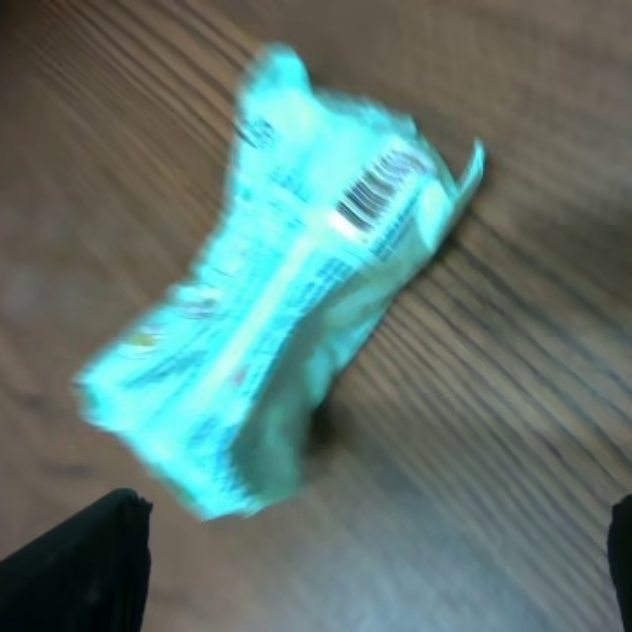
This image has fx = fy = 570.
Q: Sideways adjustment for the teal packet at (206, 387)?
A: left 5 cm
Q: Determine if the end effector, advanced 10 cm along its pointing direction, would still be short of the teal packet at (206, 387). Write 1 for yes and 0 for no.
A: 0
